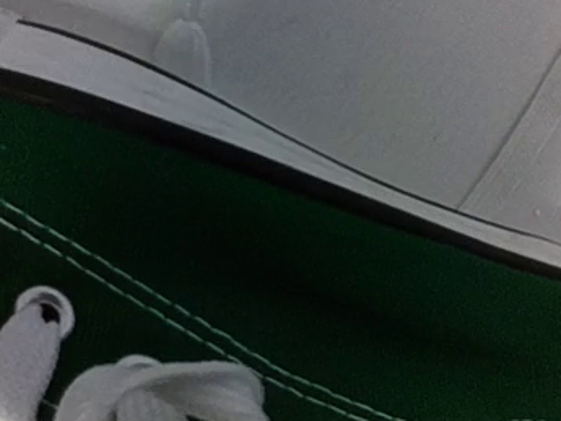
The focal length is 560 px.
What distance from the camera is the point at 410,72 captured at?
120 millimetres

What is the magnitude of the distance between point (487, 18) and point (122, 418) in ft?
0.364

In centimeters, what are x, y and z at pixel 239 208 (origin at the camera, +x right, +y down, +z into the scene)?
(-0.6, 0.0, 8.5)

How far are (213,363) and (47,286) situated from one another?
0.025 m

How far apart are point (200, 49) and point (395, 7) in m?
0.043

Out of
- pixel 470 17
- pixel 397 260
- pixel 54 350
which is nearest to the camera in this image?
pixel 54 350

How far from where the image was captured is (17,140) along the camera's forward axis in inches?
2.95

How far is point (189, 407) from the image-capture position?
0.231ft

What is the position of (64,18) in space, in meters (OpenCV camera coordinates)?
(-0.043, -0.037, 0.101)

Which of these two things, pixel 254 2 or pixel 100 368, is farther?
pixel 254 2

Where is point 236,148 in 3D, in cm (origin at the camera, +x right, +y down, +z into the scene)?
(-0.7, -1.0, 8.7)

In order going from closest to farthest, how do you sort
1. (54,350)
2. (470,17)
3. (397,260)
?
(54,350), (397,260), (470,17)

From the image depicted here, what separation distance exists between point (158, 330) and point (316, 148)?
0.061m

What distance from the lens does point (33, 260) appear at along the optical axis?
7.3 centimetres

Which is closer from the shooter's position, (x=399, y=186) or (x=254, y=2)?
(x=254, y=2)

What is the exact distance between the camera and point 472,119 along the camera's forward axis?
12.7 centimetres

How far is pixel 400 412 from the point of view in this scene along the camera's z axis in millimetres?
79

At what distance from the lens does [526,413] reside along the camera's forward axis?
0.284 ft

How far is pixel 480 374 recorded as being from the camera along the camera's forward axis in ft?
0.292

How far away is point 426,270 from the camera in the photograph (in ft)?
0.311

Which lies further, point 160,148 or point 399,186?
point 399,186

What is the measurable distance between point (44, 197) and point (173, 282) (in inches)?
0.87
